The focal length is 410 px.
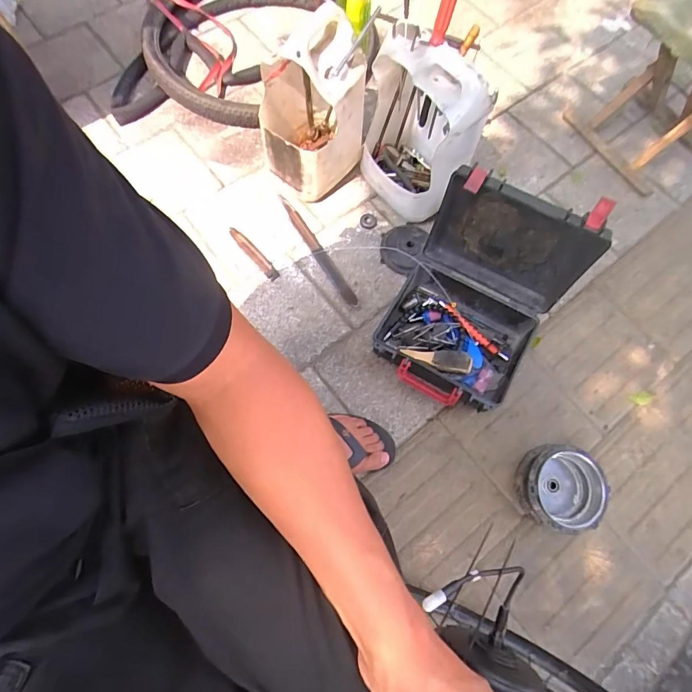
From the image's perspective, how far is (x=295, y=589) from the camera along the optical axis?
0.339 m

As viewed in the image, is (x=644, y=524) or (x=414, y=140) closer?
(x=644, y=524)

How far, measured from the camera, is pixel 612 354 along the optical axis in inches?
35.21

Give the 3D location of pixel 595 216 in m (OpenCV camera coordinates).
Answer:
(0.385, -0.199, 0.633)

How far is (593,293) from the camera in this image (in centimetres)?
93.8

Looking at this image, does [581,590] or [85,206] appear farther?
[581,590]

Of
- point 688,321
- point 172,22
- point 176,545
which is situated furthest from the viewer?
point 172,22

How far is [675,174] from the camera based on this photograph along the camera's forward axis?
1051 mm

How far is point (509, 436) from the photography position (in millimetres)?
830

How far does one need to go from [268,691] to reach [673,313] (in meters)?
1.066

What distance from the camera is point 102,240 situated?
20.4 centimetres

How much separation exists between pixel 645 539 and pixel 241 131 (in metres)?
1.290

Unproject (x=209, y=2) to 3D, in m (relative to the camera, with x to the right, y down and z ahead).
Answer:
(-0.401, -1.009, 1.208)

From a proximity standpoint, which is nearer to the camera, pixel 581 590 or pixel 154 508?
pixel 154 508

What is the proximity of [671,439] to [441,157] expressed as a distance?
2.523 feet

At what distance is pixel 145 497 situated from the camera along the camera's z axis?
0.342 metres

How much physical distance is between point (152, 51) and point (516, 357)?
47.30 inches

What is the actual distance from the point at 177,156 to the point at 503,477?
1.103 m

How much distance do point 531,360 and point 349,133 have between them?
2.120 ft

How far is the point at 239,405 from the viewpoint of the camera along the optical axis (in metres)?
0.293

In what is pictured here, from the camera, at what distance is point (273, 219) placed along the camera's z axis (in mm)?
1005

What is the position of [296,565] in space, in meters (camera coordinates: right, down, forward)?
(-0.041, 0.183, 0.342)

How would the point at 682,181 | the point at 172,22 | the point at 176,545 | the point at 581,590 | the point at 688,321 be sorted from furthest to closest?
the point at 172,22, the point at 682,181, the point at 688,321, the point at 581,590, the point at 176,545
